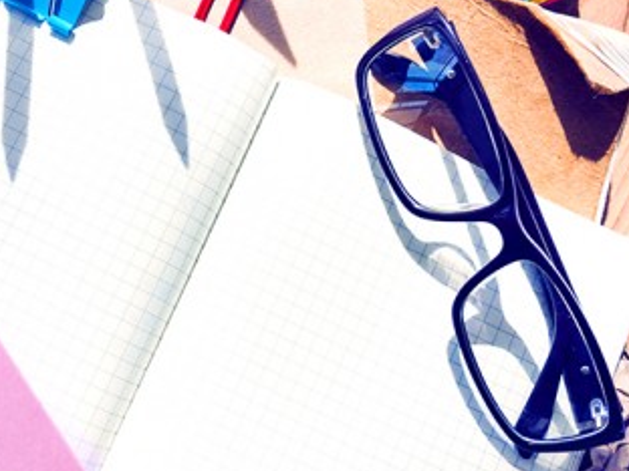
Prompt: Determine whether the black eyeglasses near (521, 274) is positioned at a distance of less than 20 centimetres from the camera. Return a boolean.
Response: false

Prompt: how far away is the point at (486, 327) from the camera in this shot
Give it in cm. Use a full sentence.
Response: The camera sees the point at (486, 327) at a depth of 41.0 centimetres.

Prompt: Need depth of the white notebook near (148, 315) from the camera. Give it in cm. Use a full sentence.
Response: Relative to the camera, the white notebook near (148, 315) sits at a depth of 40.2 centimetres.

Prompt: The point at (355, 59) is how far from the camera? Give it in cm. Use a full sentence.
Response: Seen from the camera, the point at (355, 59) lies at a depth of 42.9 centimetres.

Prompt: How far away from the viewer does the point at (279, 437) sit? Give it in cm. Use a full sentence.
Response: The point at (279, 437) appears at a camera distance of 40.3 centimetres.

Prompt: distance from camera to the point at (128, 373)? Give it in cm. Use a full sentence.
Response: Along the camera's viewing axis, the point at (128, 373) is 39.9 centimetres out.

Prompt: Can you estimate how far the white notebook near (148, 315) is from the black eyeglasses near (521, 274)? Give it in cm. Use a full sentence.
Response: Going straight from the black eyeglasses near (521, 274) to the white notebook near (148, 315) covers 12.2 centimetres.

